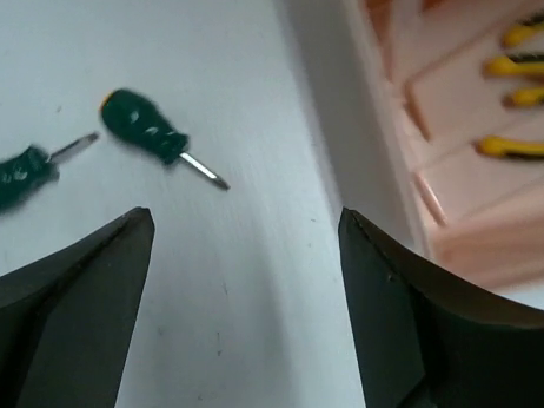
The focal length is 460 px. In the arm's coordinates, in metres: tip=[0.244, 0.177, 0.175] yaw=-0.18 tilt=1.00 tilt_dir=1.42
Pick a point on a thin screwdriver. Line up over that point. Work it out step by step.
Thin screwdriver: pixel (0, 185)
Going straight down, the gripper lands at: (268, 222)
Error right in the image ≈ -0.174 m
Error up in the image ≈ 0.022 m
Image right, in the arm's axes = (cos(yaw), sin(yaw)) = (cos(-0.18), sin(-0.18)) = (0.984, -0.179)
Image up, in the arm's axes = (-sin(yaw), cos(yaw)) = (0.179, 0.984)
Move = error right * image right + error up * image up = -0.174 * (0.984, -0.179) + 0.022 * (0.179, 0.984) = (-0.167, 0.053) m
New position = tip + move = (0.244, 0.177) + (-0.167, 0.053) = (0.077, 0.230) m
Distance to move = sqrt((-0.167)^2 + 0.053^2) = 0.175 m
Lined up before the move (within 0.02 m)? 0.175 >= 0.02, so no
